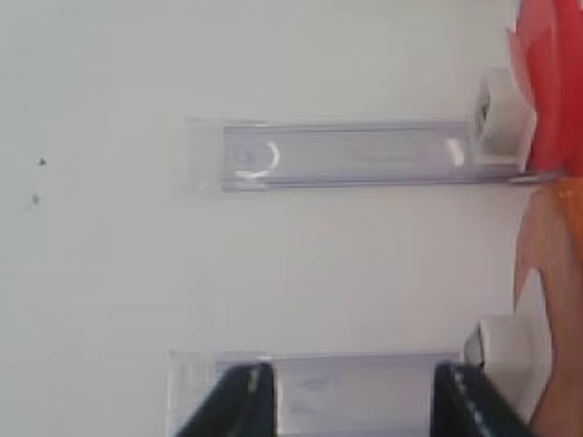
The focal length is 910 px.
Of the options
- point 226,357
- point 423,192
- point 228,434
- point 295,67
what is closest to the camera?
point 228,434

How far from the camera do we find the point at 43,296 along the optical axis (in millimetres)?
359

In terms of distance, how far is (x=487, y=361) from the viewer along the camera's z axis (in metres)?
0.29

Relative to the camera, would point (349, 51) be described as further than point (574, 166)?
Yes

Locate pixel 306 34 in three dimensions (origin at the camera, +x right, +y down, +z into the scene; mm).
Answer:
(7, -89, 439)

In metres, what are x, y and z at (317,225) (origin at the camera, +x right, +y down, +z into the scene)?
(0.011, 0.003, 0.375)

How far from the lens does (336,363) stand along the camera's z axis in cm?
34.0

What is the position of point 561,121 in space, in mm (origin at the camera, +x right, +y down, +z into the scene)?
(100, -36, 333)

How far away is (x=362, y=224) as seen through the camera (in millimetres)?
375

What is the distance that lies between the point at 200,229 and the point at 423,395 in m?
0.11

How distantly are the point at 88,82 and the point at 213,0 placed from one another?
0.253 ft

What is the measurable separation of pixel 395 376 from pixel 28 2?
261 millimetres

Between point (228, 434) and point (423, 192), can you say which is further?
point (423, 192)

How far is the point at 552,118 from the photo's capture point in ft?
1.11

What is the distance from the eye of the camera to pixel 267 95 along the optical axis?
0.42 meters

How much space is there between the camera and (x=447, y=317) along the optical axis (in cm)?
35.0

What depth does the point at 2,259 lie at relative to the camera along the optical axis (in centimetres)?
36.9

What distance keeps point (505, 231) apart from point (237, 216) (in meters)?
0.11

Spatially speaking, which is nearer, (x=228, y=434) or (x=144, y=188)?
(x=228, y=434)

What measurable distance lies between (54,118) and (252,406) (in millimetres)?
330

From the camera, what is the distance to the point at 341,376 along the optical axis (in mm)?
337

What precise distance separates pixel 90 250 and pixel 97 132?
6.1 cm

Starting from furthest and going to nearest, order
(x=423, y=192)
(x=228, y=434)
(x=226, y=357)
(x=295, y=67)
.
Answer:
1. (x=295, y=67)
2. (x=423, y=192)
3. (x=226, y=357)
4. (x=228, y=434)
